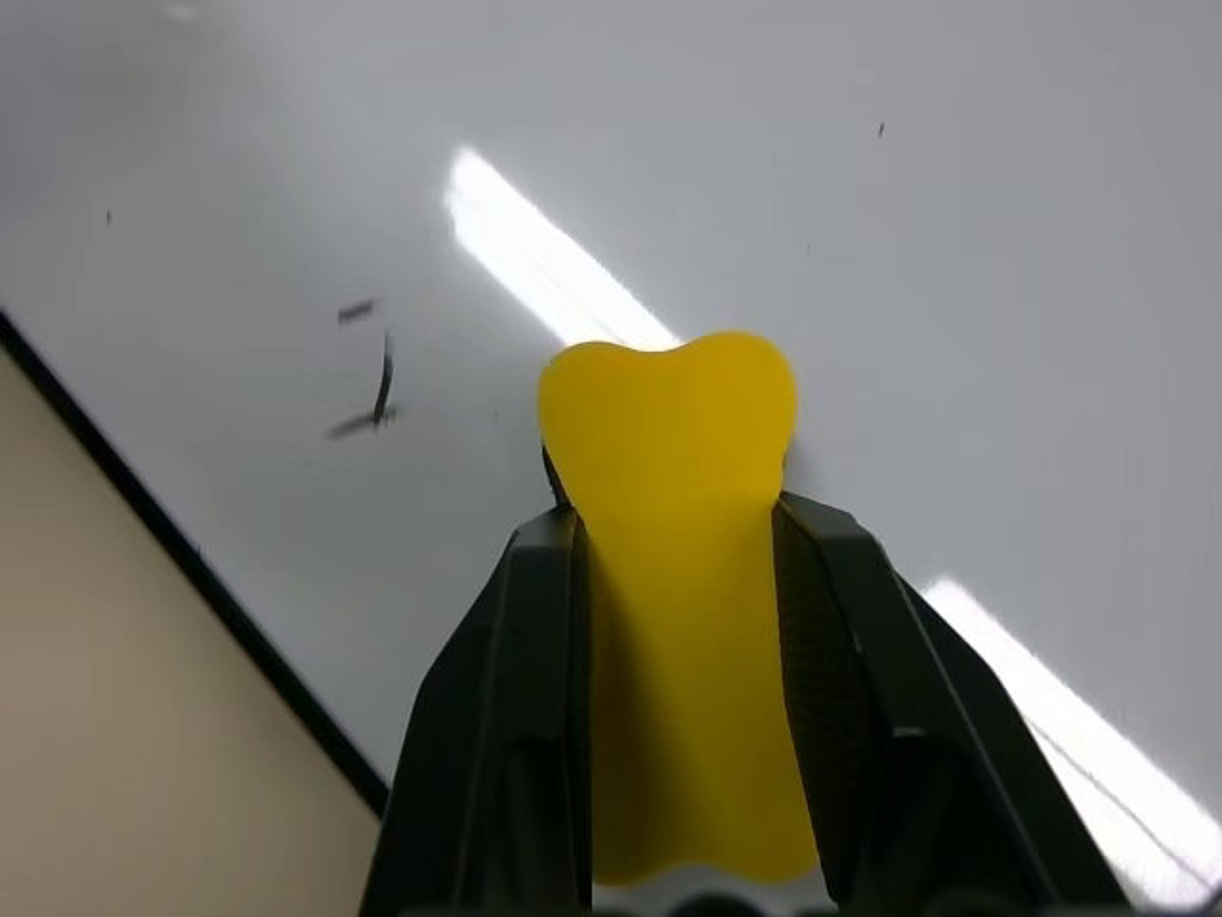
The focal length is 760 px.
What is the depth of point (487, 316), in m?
0.139
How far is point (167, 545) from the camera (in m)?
0.139
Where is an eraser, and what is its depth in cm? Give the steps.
Pixel: (671, 575)
Endpoints: (665, 351), (688, 860)
Size in pixels = sqrt((688 - 665)**2 + (860 - 351)**2) = 510 px
Physical size ~ 6.3 cm
Depth = focal length * physical size / size in pixels = 760 * 6.3 / 510 = 9.4 cm
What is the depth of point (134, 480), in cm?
13.9
